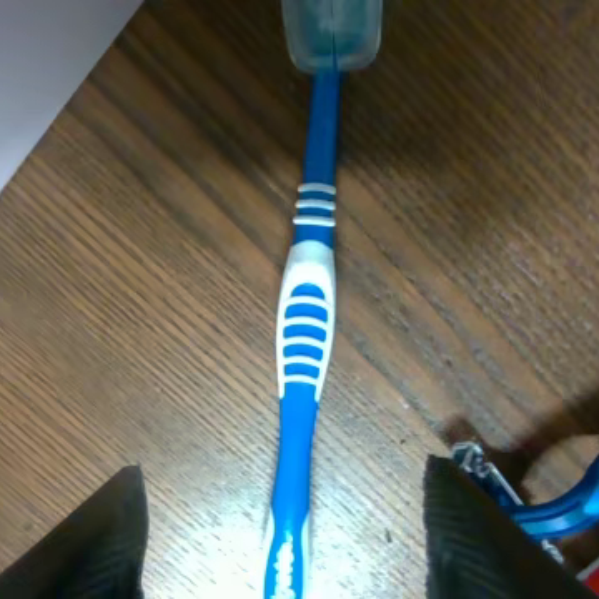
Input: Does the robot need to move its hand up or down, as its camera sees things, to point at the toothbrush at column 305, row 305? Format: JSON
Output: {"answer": "up"}
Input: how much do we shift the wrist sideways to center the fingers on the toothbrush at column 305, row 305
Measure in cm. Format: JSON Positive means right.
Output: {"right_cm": 0.9}
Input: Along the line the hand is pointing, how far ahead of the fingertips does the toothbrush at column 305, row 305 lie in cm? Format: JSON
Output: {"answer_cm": 3.7}
